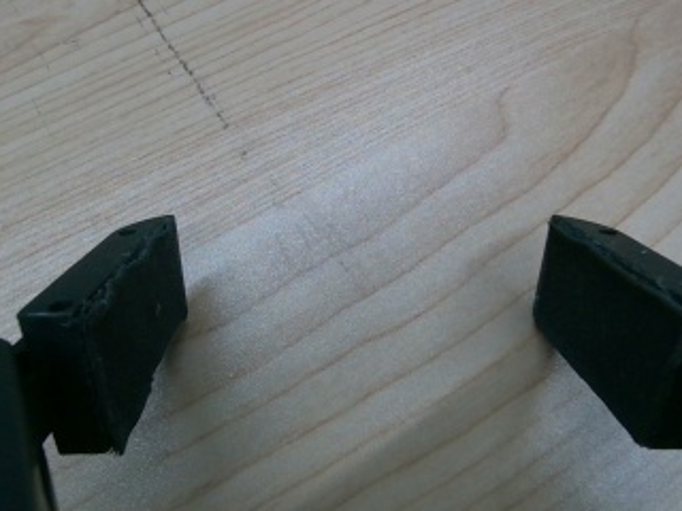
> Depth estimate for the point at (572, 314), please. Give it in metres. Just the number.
0.079
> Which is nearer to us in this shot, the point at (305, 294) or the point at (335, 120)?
point at (305, 294)
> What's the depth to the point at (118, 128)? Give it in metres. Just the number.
0.122
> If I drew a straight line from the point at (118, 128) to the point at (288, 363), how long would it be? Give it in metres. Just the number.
0.078
